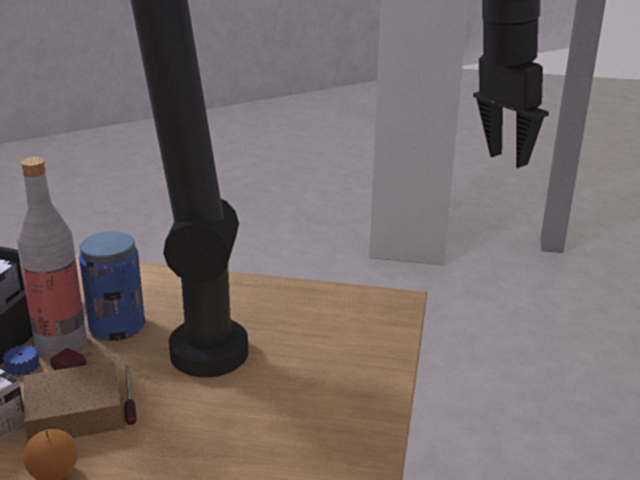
**Is the surface at [0, 409] or the surface at [383, 162] the nearer one? Reply in plain English.**
The closer one is the surface at [0, 409].

**Quick one: depth of the gear at [21, 360]? Roughly is fine. Reply in plain English.**
The depth is 1192 mm.

**What's the camera's distance to the jar at [112, 285]? Roughly is fine. Reply in plain English.**
Roughly 1226 mm from the viewpoint.

**what depth is the box at [73, 401] at
Roughly is fine. Reply in plain English.**
I'd say 1083 mm.

**Guess how far the plug at [69, 359] is from the lens. Roughly is fine. Reply in plain English.**
I'd estimate 1192 mm.

**Where along the depth axis is the surface at [36, 273], counting from the camera? Roughly is fine. Reply in plain English.**
Roughly 1166 mm.

**Give an estimate of the distance between the gear at [21, 360] and the jar at [112, 285]. Roughly is fine. Reply in plain English.**
Roughly 165 mm in a straight line.

